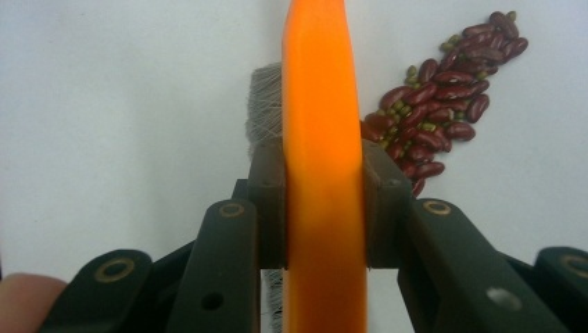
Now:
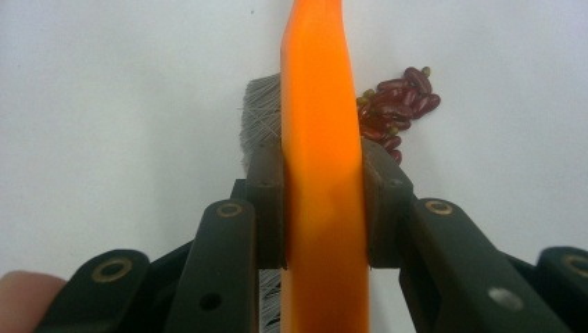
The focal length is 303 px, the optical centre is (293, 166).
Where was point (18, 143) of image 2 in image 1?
[93, 96]
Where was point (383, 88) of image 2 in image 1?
[468, 34]
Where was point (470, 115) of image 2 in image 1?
[558, 59]
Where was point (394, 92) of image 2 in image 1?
[480, 37]
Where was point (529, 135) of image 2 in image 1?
out of view
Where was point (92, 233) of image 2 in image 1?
[180, 183]
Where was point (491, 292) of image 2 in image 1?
on the gripper
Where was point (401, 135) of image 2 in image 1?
[489, 79]
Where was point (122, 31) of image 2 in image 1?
out of view
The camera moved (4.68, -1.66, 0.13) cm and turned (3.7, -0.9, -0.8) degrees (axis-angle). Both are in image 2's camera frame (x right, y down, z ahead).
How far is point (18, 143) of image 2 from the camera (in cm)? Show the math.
Same point in image 1: (93, 96)
Lens distortion: small
Corrected for the turn = (93, 96) rotated by (-3.7, 0.9, 0.8) degrees = (103, 114)
Disparity in x = 103 − 18 = 85 px
Pixels from centre = 103 − 293 = -190 px
Depth = (focal length × move right − pixels from centre × move ahead) / disparity = (303 × 4.68 − (-190) × 0.13) / 85 = (1418.04 − (-24.7)) / 85 = 1442.74 / 85 = 17.0 cm
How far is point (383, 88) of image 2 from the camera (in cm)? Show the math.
Same point in image 1: (468, 34)
Lens distortion: small
Corrected for the turn = (468, 34) rotated by (-3.7, 0.9, 0.8) degrees = (472, 58)
Disparity in x = 472 − 383 = 89 px
Pixels from centre = 472 − 293 = 179 px
Depth = (focal length × move right − pixels from centre × move ahead) / disparity = (303 × 4.68 − 179 × 0.13) / 89 = (1418.04 − 23.27) / 89 = 1394.77 / 89 = 15.7 cm
